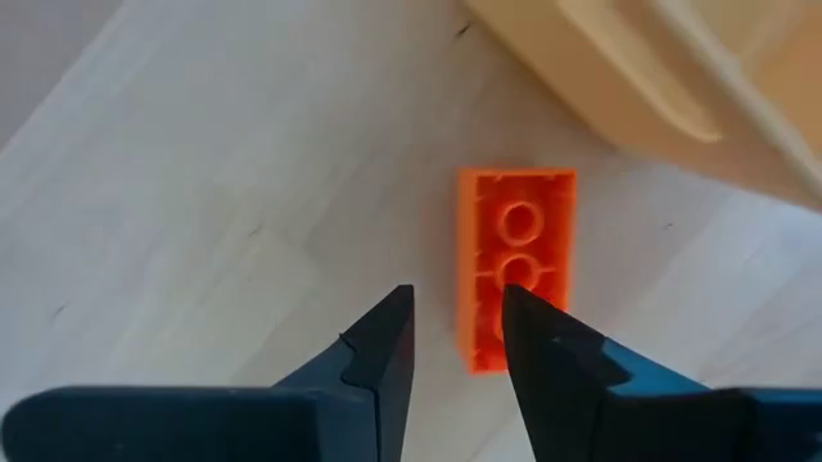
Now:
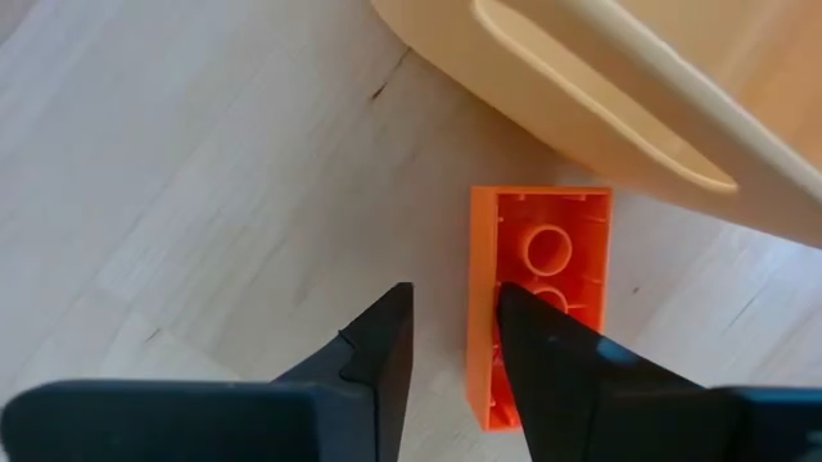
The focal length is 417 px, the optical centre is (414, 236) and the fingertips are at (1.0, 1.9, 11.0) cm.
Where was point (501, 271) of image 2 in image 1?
[481, 242]
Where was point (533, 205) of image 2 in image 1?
[508, 185]
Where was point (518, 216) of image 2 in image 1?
[495, 194]
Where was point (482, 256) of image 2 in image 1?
[465, 229]
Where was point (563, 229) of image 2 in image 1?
[534, 204]
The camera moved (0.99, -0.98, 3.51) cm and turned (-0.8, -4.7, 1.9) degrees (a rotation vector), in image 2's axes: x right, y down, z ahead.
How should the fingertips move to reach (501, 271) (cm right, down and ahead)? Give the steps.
In image 1: (481, 242)
Lens distortion: small
With the camera's turn undone = (481, 242) rotated by (0.8, 4.7, -1.9) degrees = (517, 233)
Shift in y = 233 - 271 = -38 px
Pixels from centre = 233 - 236 = -3 px
Depth = (focal length · move down - pixels from centre · move ahead) / shift = (417 · (-0.98) - (-3) · 3.51) / (-38) = (-408.66 - (-10.53)) / (-38) = -398.13 / (-38) = 10.5 cm
Right of the camera = (x - centre x) · depth / focal length = (501 - 414) · 10.5 / 417 = 2.2 cm
Down from the camera = (y - centre y) · depth / focal length = (271 - 236) · 10.5 / 417 = 0.9 cm
Offset = (right, down, depth) - fingertips = (2.2, 0.9, 10.5) - (1.0, 1.9, 11.0) = (1.2, -1.0, -0.5) cm
Would closing now pinch that exact spot? maybe
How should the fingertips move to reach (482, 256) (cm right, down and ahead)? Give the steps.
In image 1: (465, 229)
Lens distortion: small
With the camera's turn undone = (465, 229) rotated by (0.8, 4.7, -1.9) degrees = (500, 221)
Shift in y = 221 - 256 = -35 px
Pixels from centre = 221 - 236 = -15 px
Depth = (focal length · move down - pixels from centre · move ahead) / shift = (417 · (-0.98) - (-15) · 3.51) / (-35) = (-408.66 - (-52.65)) / (-35) = -356.01 / (-35) = 10.2 cm
Right of the camera = (x - centre x) · depth / focal length = (482 - 414) · 10.2 / 417 = 1.7 cm
Down from the camera = (y - centre y) · depth / focal length = (256 - 236) · 10.2 / 417 = 0.5 cm
Offset = (right, down, depth) - fingertips = (1.7, 0.5, 10.2) - (1.0, 1.9, 11.0) = (0.7, -1.4, -0.8) cm
Would closing now pinch that exact spot? maybe
